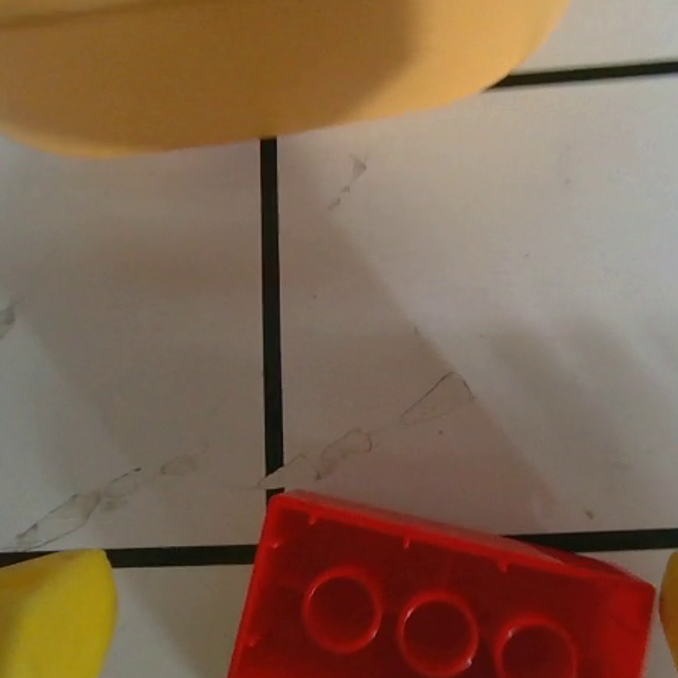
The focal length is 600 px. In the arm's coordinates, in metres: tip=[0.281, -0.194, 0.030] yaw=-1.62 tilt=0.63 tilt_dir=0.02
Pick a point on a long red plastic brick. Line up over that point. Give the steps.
Long red plastic brick: pixel (385, 616)
Spot straight below the gripper: (387, 573)
Offset right in the picture ≈ -0.001 m
Offset up in the picture ≈ -0.007 m
Picture right, in the arm's axes = (cos(yaw), sin(yaw)) = (cos(-1.62), sin(-1.62)) = (-0.049, -0.999)
Picture up, in the arm's axes = (-sin(yaw), cos(yaw)) = (0.999, -0.049)
Move = offset right × picture right + offset up × picture up = -0.001 × (-0.049, -0.999) + (-0.007) × (0.999, -0.049) = (-0.007, 0.001) m
Goal = tip + move = (0.281, -0.194) + (-0.007, 0.001) = (0.274, -0.193) m
Length of the move = √((-0.007)² + 0.001²) = 0.007 m
Already lined up (within 0.02 m)? 0.007 < 0.02, so yes
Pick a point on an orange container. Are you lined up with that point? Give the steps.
Orange container: pixel (79, 74)
Spot straight below the gripper: (387, 573)
Offset right in the picture ≈ -0.048 m
Offset up in the picture ≈ 0.078 m
Picture right, in the arm's axes = (cos(yaw), sin(yaw)) = (cos(-1.62), sin(-1.62)) = (-0.049, -0.999)
Picture up, in the arm's axes = (-sin(yaw), cos(yaw)) = (0.999, -0.049)
Move = offset right × picture right + offset up × picture up = -0.048 × (-0.049, -0.999) + 0.078 × (0.999, -0.049) = (0.080, 0.044) m
Goal = tip + move = (0.281, -0.194) + (0.080, 0.044) = (0.361, -0.150) m
Length of the move = √(0.080² + 0.044²) = 0.091 m
Lined up (within 0.02 m)? 0.091 ≥ 0.02, so no
